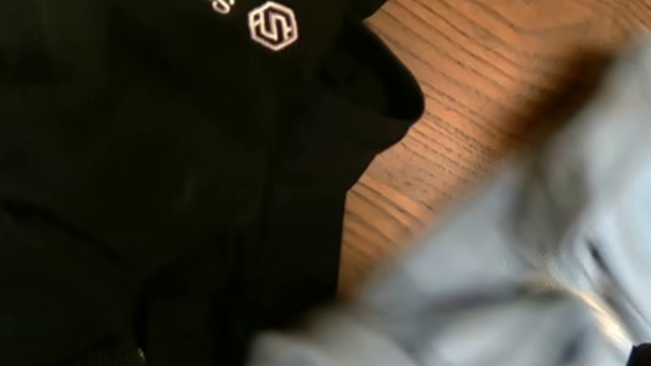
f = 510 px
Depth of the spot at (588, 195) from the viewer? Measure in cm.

About 22.4 cm from the camera.

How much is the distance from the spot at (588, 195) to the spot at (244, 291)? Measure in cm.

Close to 16.2 cm.

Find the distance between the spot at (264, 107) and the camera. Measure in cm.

It's roughly 19.7 cm from the lens.

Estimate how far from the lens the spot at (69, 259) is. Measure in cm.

That's 20.7 cm.

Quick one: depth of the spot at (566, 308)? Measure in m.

0.238 m from the camera.

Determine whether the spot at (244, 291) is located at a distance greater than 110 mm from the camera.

yes

